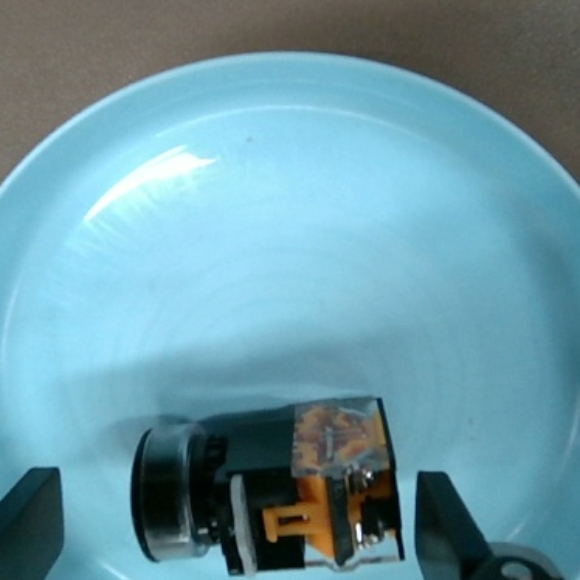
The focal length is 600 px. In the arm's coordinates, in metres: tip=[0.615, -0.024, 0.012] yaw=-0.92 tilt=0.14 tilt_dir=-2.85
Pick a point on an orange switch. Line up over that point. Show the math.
Orange switch: at (272, 501)
Spot straight below the gripper: (238, 503)
Offset right in the image ≈ 0.011 m
Offset up in the image ≈ 0.013 m
Image right, in the arm's axes = (cos(yaw), sin(yaw)) = (cos(-0.92), sin(-0.92)) = (0.606, -0.796)
Image up, in the arm's axes = (-sin(yaw), cos(yaw)) = (0.796, 0.606)
Move = offset right × image right + offset up × image up = 0.011 × (0.606, -0.796) + 0.013 × (0.796, 0.606) = (0.017, -0.001) m
New position = tip + move = (0.615, -0.024) + (0.017, -0.001) = (0.632, -0.025) m
Length of the move = √(0.017² + (-0.001)²) = 0.017 m
Lined up before the move (within 0.02 m)? 0.017 < 0.02, so yes
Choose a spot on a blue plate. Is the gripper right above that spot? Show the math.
Blue plate: at (287, 208)
Spot straight below the gripper: (238, 503)
Offset right in the image ≈ 0.014 m
Offset up in the image ≈ 0.080 m
Image right, in the arm's axes = (cos(yaw), sin(yaw)) = (cos(-0.92), sin(-0.92)) = (0.606, -0.796)
Image up, in the arm's axes = (-sin(yaw), cos(yaw)) = (0.796, 0.606)
Move = offset right × image right + offset up × image up = 0.014 × (0.606, -0.796) + 0.080 × (0.796, 0.606) = (0.072, 0.037) m
New position = tip + move = (0.615, -0.024) + (0.072, 0.037) = (0.687, 0.013) m
Length of the move = √(0.072² + 0.037²) = 0.081 m
Lined up (within 0.02 m)? 0.081 ≥ 0.02, so no
